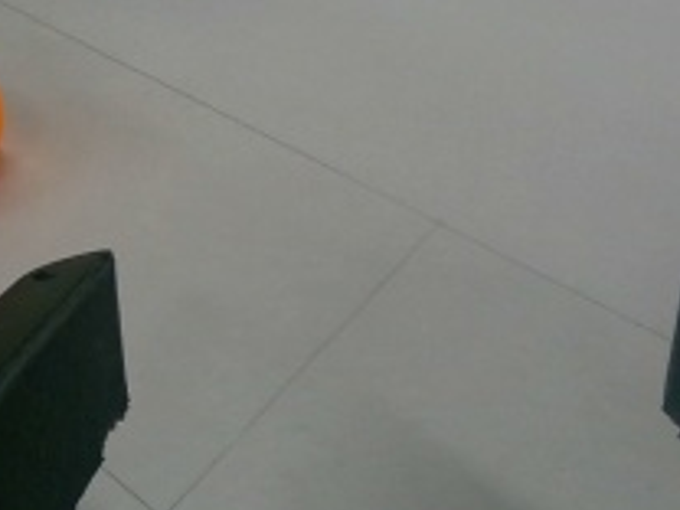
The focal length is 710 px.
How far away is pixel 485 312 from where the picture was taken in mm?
156

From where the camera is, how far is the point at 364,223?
0.173 meters

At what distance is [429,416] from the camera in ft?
0.455

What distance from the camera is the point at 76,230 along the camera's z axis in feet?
0.557

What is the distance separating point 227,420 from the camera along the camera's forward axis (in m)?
0.137

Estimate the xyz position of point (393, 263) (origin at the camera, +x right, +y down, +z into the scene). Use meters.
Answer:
(0.012, 0.002, 0.165)

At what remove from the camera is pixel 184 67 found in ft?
0.711

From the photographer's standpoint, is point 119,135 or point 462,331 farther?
point 119,135

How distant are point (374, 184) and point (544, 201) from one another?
0.043 metres

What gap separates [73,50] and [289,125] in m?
0.080

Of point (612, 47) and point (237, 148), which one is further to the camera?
point (612, 47)

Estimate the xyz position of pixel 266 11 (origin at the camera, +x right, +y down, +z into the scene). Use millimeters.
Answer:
(-25, -82, 238)

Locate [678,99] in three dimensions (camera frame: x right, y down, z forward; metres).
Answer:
(0.099, -0.045, 0.209)

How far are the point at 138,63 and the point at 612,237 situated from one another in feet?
0.479

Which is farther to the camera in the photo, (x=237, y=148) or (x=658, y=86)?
(x=658, y=86)

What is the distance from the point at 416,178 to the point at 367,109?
0.031 meters

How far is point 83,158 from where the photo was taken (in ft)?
0.615

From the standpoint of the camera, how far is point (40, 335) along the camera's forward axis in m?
0.075

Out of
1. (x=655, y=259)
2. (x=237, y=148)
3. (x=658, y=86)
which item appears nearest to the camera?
(x=655, y=259)

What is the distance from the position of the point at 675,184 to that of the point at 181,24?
15.8 cm

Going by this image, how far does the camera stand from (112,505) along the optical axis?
12.5 centimetres

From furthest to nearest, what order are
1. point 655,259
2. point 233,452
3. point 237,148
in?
point 237,148, point 655,259, point 233,452

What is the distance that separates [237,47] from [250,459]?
0.140 m
